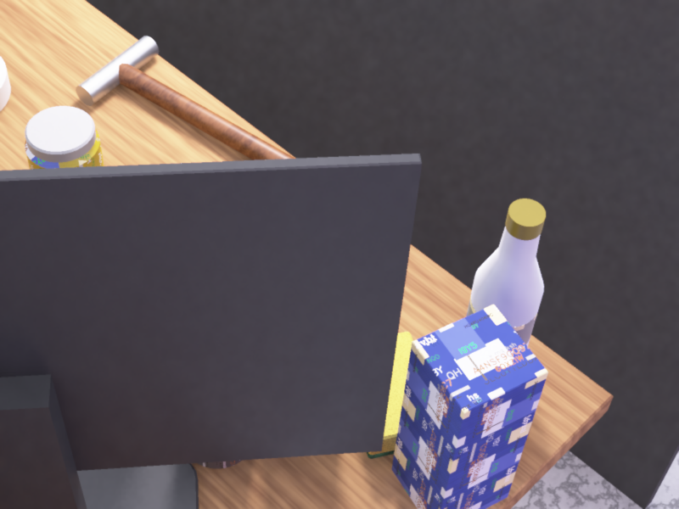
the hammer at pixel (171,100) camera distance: 1292 mm.
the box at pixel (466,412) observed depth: 844 mm.
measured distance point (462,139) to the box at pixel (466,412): 781 mm.
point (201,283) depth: 699 mm.
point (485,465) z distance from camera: 939 mm.
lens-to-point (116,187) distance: 626 mm.
